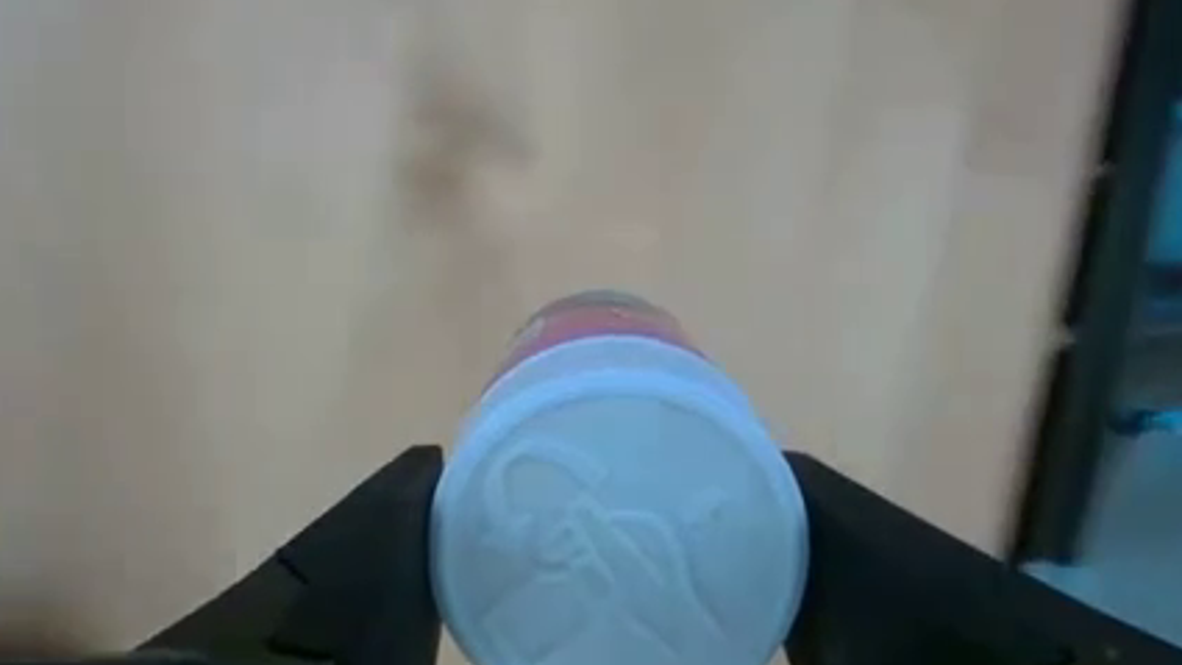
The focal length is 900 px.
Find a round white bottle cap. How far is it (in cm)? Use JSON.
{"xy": [621, 532], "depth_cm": 8.9}
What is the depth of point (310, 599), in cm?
6.8
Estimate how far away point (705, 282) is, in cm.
30.8
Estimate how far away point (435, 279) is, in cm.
29.8
